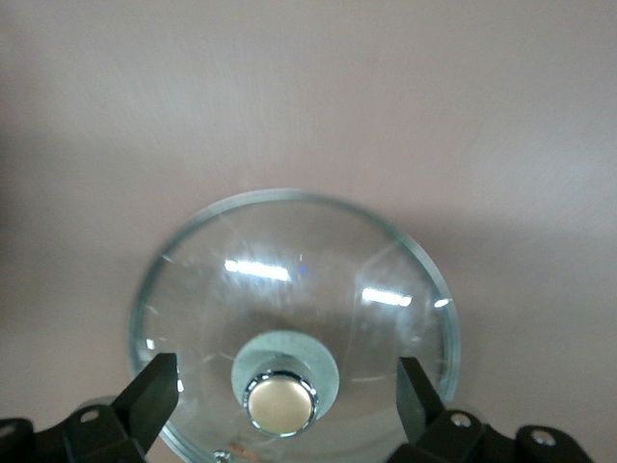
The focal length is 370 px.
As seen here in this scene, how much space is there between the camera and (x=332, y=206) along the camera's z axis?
25.8 centimetres

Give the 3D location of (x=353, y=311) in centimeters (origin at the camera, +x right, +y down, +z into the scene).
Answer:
(3.0, 5.4, 26.9)

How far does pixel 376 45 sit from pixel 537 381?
0.266 m

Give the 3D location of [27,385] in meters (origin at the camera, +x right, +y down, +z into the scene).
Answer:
(-0.223, 0.118, 0.292)

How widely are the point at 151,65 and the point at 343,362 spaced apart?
24.6 centimetres

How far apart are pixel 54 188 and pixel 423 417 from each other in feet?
0.916

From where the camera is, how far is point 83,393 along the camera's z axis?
291 mm

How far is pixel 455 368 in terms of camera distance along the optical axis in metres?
0.274

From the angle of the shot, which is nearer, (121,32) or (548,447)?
(548,447)

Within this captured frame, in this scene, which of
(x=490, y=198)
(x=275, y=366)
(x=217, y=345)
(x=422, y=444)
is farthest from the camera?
(x=217, y=345)

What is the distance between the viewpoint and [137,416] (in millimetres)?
117

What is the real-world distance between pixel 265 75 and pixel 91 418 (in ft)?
0.705

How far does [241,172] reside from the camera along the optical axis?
25.8 cm

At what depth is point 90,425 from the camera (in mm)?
99

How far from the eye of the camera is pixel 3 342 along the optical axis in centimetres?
28.6

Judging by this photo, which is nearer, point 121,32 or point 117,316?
point 121,32

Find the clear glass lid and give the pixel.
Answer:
(294,324)

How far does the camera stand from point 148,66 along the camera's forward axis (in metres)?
0.248
